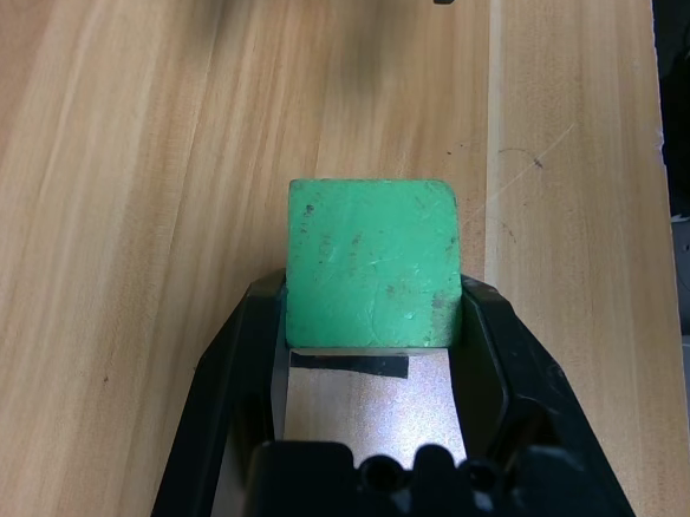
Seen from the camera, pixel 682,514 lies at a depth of 187mm.
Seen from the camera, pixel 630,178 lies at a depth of 233mm.
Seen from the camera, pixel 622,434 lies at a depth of 194mm.
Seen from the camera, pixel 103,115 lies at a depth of 218mm.
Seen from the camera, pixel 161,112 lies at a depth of 221mm.
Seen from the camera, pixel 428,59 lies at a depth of 243mm.
